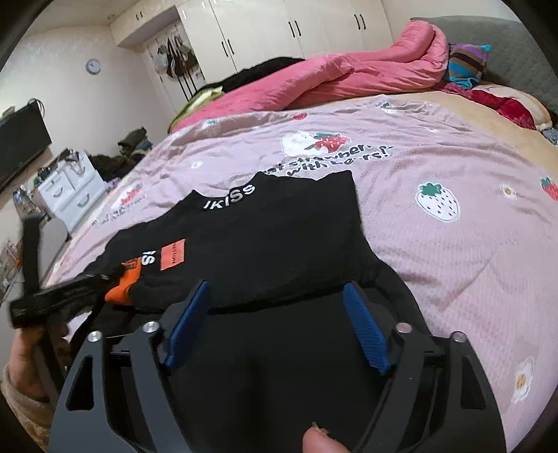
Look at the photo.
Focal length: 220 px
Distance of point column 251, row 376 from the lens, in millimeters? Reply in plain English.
Its depth is about 136 mm.
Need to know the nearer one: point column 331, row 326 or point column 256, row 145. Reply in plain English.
I'd say point column 331, row 326.
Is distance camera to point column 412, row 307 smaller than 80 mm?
No
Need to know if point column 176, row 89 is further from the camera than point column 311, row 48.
Yes
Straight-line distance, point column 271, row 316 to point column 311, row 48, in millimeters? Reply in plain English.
Just about 2732 mm.
